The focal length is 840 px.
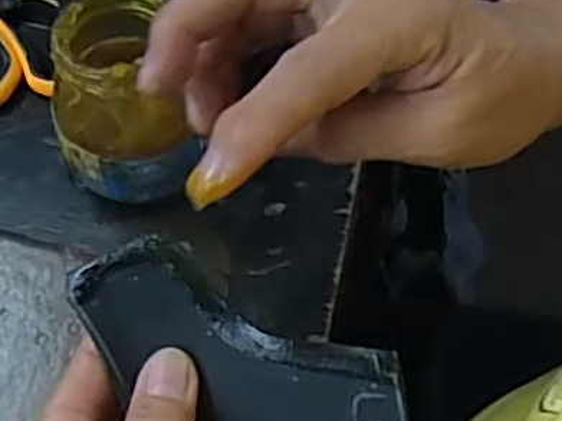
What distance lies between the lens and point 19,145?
417 mm

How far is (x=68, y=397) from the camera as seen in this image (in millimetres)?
245

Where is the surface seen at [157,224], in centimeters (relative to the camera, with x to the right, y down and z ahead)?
(-5.8, 0.7, 38.8)

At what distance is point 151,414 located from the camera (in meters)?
0.236

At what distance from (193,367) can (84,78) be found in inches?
5.28

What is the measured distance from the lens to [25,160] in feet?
1.353

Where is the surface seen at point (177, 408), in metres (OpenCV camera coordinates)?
(-0.030, 0.057, 0.239)

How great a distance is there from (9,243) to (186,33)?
15.7 cm

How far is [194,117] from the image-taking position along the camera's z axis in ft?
0.941

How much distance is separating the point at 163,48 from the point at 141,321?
0.083 meters

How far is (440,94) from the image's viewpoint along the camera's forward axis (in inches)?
10.36

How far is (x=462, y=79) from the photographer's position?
262 mm

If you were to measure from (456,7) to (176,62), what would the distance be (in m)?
0.087

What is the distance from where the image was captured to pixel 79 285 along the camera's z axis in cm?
25.3

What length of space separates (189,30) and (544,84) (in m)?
0.120

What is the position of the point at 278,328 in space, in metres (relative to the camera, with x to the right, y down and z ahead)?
(-0.002, 0.051, 0.362)

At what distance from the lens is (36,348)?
0.334m
